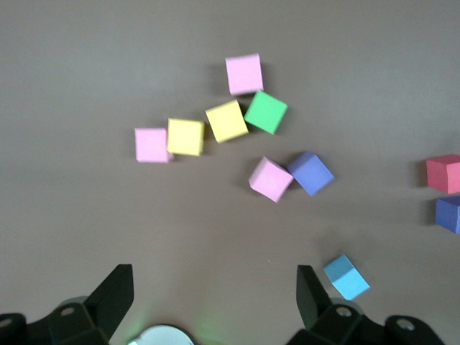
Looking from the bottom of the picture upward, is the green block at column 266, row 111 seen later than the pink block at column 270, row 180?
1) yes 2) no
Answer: 1
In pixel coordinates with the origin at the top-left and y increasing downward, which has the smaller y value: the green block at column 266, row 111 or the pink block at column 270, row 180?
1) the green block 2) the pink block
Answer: 1
